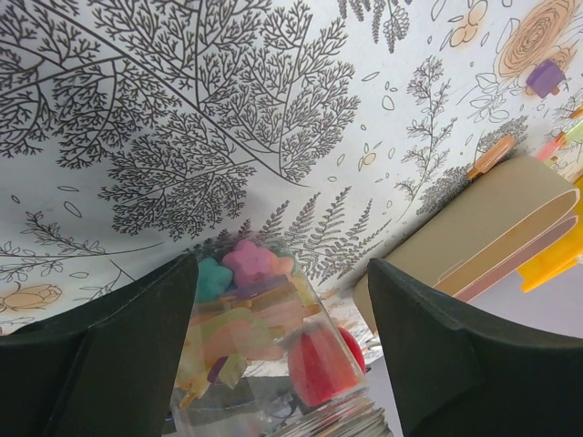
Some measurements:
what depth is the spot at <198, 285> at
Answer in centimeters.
The depth is 16.3cm.
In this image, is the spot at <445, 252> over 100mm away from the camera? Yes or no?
yes
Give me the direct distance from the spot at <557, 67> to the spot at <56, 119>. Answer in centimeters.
That's roughly 23.2cm.
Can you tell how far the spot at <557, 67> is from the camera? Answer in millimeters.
Its depth is about 187mm.
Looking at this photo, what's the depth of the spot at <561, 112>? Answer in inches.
Roughly 9.5in from the viewpoint.
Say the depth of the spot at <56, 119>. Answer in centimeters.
9.5cm.
